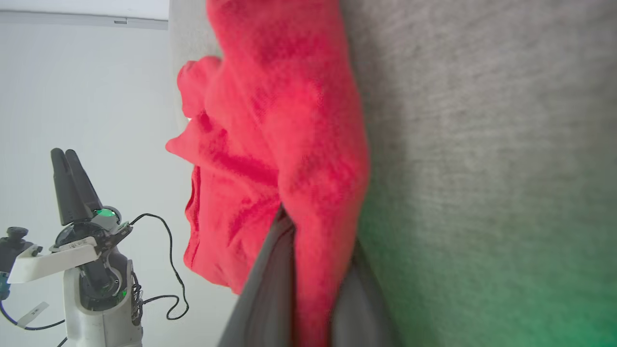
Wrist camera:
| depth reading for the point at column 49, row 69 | 65 cm |
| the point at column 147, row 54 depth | 79 cm |
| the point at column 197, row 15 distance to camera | 19 cm |
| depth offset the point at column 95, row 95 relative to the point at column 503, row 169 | 66 cm |
